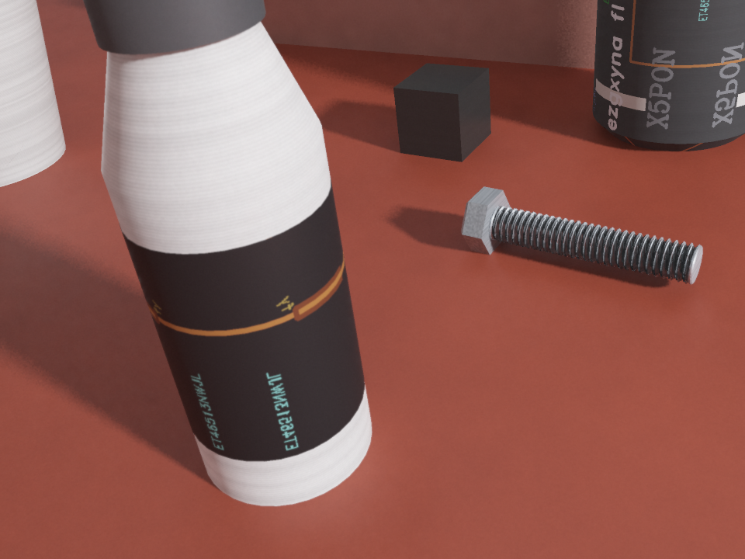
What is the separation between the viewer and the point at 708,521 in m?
0.159

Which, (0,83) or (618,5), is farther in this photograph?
(0,83)

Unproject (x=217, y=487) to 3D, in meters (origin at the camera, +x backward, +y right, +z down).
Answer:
(-0.183, -0.037, 0.050)

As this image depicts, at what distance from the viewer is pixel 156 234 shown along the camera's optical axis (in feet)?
0.451

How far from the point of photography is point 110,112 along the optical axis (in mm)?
134

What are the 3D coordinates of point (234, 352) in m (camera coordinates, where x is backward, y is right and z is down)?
(-0.150, -0.027, 0.014)

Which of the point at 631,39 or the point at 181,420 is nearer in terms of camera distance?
the point at 181,420

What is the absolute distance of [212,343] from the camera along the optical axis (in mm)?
150

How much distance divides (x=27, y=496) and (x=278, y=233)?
0.104m

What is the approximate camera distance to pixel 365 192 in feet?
0.979

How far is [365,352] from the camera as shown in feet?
0.716

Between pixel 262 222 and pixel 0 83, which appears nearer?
pixel 262 222

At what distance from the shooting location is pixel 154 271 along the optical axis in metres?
0.144

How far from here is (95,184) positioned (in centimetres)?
33.5

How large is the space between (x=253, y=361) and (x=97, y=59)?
1.343 feet

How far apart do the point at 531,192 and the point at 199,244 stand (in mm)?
174
